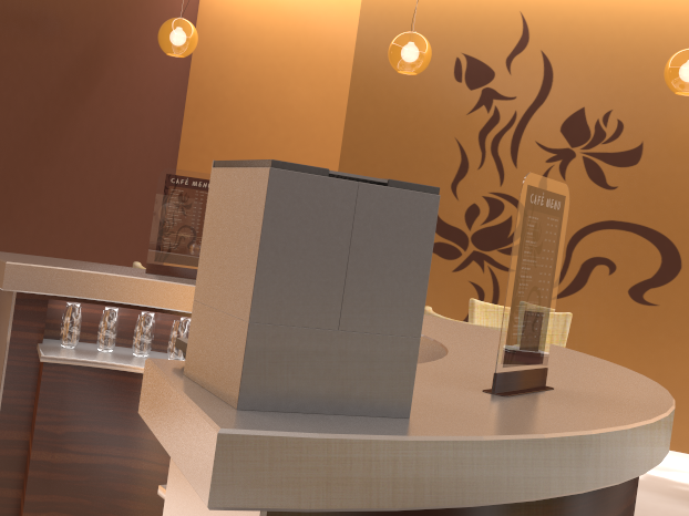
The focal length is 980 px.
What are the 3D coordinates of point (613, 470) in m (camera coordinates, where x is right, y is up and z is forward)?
(0.44, -0.35, 1.64)

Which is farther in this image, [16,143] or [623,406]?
[16,143]

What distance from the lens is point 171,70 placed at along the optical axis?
836 centimetres

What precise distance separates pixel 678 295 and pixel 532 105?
1811 mm

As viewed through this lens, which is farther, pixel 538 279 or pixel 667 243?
pixel 667 243

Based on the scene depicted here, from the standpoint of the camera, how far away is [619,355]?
747 cm

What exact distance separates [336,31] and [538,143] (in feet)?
6.44

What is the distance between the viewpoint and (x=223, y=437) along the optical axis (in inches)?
46.8

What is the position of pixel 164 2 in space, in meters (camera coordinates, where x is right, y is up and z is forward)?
(-1.50, 2.13, 8.10)

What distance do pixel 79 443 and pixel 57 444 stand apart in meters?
0.07

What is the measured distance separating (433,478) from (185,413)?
0.35 metres

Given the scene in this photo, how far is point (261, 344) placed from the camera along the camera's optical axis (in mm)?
1328

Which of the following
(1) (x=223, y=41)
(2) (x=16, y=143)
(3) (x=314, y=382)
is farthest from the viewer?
(1) (x=223, y=41)

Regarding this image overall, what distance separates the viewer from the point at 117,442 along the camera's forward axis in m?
3.29

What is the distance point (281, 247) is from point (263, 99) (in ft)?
23.9

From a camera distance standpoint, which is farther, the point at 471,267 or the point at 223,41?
the point at 223,41

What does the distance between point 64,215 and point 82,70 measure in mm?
1065

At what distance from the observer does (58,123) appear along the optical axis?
685 centimetres

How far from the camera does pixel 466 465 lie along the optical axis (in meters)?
1.37

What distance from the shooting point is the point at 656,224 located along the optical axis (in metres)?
7.40

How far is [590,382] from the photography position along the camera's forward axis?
7.27 feet

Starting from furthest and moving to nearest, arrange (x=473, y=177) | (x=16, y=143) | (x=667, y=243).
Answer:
(x=473, y=177) → (x=667, y=243) → (x=16, y=143)

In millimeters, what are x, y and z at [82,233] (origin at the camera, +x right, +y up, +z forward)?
(-1989, 190, 7403)
